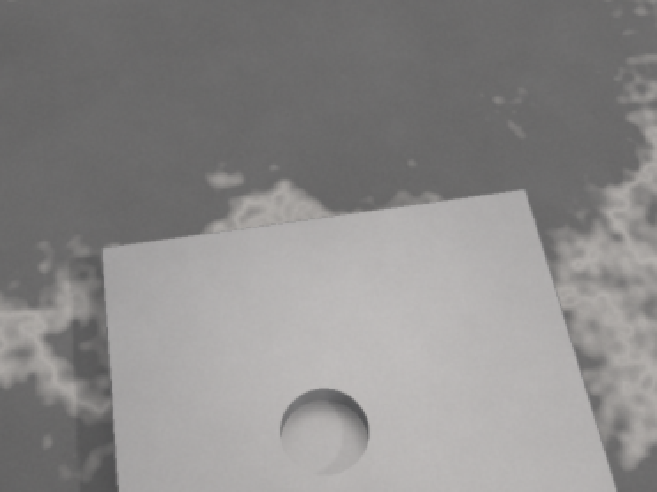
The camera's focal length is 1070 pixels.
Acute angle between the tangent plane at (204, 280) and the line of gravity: 90°
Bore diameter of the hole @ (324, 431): 0.8 inches
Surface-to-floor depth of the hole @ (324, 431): 0.3 inches
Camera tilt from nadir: 28°
